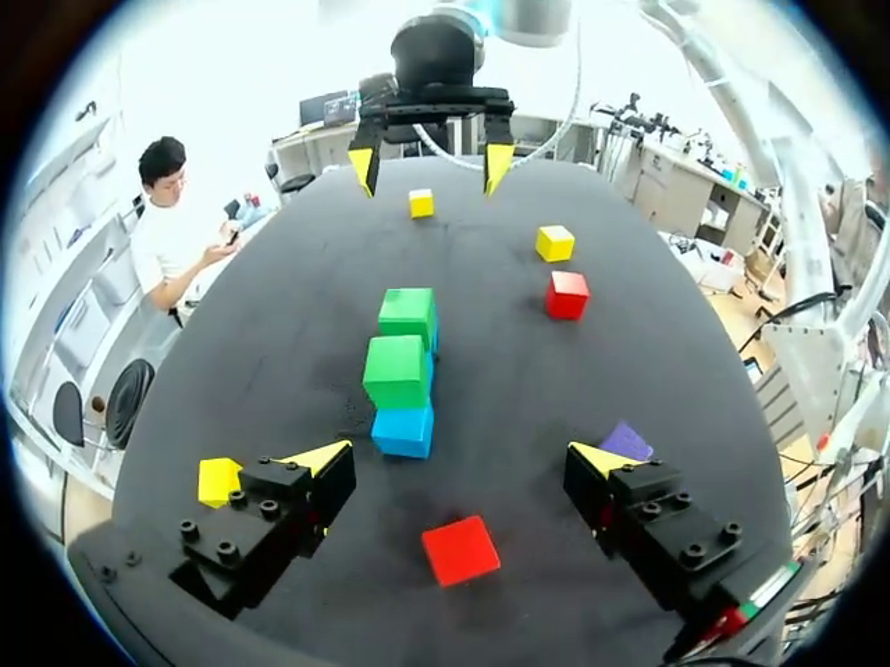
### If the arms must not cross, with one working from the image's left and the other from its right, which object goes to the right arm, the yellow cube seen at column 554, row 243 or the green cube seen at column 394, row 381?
the yellow cube

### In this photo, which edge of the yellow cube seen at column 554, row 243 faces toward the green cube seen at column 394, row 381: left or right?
left

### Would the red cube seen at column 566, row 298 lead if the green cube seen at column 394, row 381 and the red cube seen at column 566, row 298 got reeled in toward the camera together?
no

